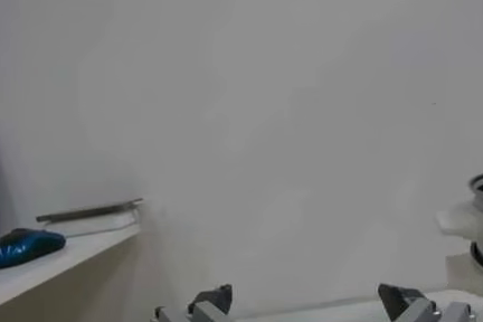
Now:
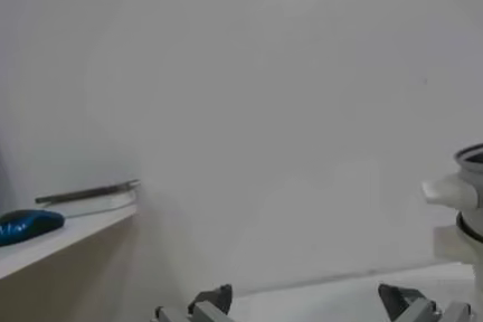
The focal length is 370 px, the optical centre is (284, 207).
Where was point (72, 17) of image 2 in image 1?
[79, 35]
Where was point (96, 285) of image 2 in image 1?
[96, 304]
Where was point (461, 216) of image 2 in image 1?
[475, 246]
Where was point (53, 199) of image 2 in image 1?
[54, 217]
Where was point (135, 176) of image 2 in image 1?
[139, 193]
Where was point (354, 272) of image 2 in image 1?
[360, 294]
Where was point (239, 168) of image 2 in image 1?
[244, 187]
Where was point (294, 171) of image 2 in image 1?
[300, 191]
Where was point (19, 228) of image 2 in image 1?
[19, 250]
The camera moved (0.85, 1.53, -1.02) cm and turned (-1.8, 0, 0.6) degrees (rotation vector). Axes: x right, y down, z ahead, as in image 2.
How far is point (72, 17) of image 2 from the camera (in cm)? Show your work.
In image 1: (79, 35)
Lens distortion: small
With the camera's turn undone = (79, 35) rotated by (1.8, 0, -0.6) degrees = (74, 23)
Parallax in y = 23 - 17 = 6 px, too small to triangulate
Depth ≈ 64.5 cm
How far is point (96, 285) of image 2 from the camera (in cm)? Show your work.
In image 1: (96, 304)
Lens distortion: small
With the camera's turn undone = (96, 304) rotated by (1.8, 0, -0.6) degrees = (98, 294)
Parallax in y = 294 - 285 = 9 px, too small to triangulate
Depth ≈ 73.5 cm
